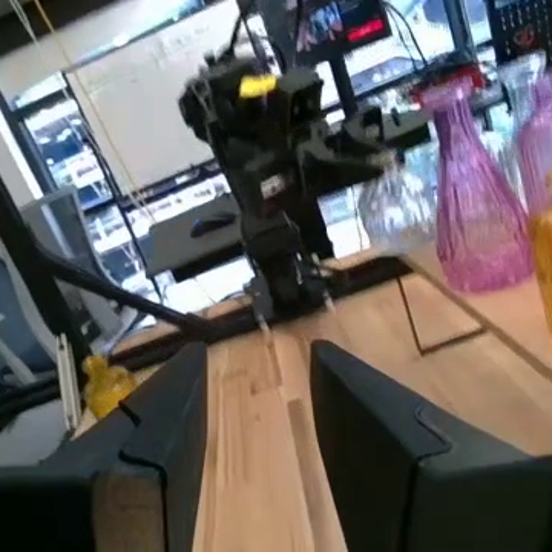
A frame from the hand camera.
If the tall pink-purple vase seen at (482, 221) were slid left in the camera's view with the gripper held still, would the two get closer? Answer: yes
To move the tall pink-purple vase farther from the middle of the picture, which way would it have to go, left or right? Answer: right
